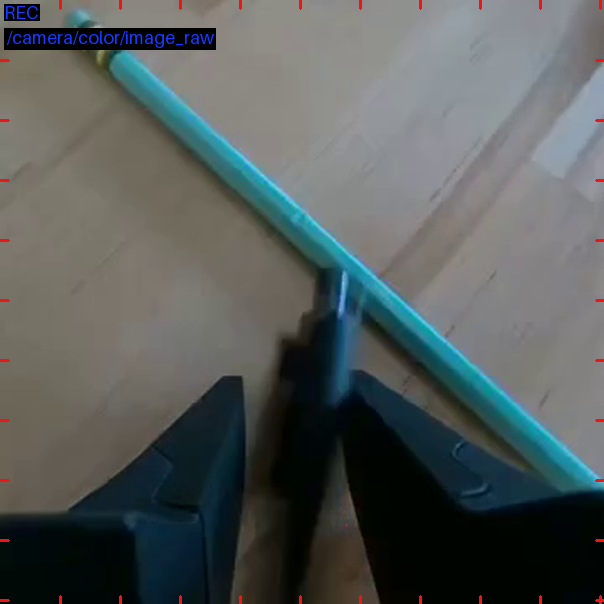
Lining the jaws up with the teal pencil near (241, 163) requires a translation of 1 centimeter to the left and 4 centimeters up.
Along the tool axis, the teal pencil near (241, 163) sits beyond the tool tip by 3 centimeters.
